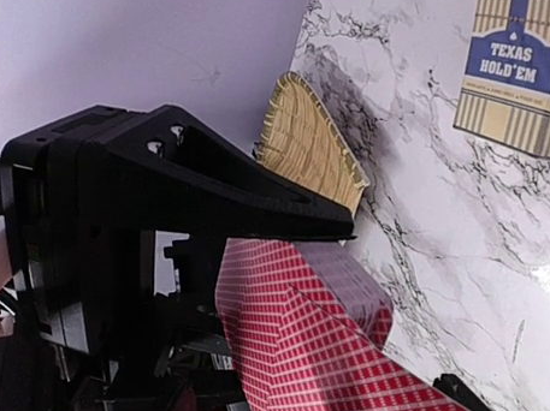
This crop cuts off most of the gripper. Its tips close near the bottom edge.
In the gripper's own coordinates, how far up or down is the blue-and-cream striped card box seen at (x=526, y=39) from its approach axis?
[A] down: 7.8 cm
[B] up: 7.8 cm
[B] up: 7.8 cm
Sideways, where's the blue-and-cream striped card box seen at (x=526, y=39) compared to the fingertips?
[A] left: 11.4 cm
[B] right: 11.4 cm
[B] right: 11.4 cm
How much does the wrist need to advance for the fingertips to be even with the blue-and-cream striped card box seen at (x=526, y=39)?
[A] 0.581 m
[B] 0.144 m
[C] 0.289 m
[B] 0.144 m
